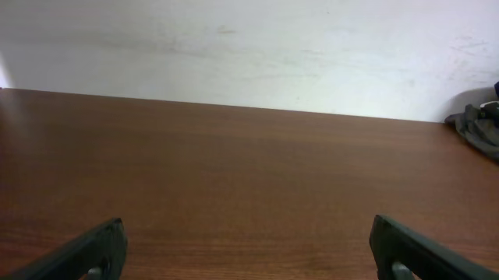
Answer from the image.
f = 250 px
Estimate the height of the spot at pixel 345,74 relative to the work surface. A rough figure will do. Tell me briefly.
Measured up from the work surface, the spot at pixel 345,74 is at 0.10 metres.
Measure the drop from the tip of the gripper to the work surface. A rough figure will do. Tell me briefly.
The tool tip's height over the work surface is 0.17 metres.
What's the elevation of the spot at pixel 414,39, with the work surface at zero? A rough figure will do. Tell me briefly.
Relative to the work surface, the height of the spot at pixel 414,39 is 0.19 metres.
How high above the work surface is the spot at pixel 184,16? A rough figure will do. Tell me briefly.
The spot at pixel 184,16 is 0.19 metres above the work surface.
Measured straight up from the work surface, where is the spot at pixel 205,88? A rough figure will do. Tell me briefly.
Relative to the work surface, the height of the spot at pixel 205,88 is 0.04 metres.
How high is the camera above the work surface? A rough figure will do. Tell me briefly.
The lens's height over the work surface is 0.25 metres.
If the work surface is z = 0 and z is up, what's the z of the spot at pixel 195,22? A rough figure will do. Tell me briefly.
Relative to the work surface, the height of the spot at pixel 195,22 is 0.18 metres.
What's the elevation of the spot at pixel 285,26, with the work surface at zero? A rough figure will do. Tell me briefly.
Measured up from the work surface, the spot at pixel 285,26 is at 0.19 metres.
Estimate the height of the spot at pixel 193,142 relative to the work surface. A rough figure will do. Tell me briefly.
Relative to the work surface, the height of the spot at pixel 193,142 is 0.00 metres.
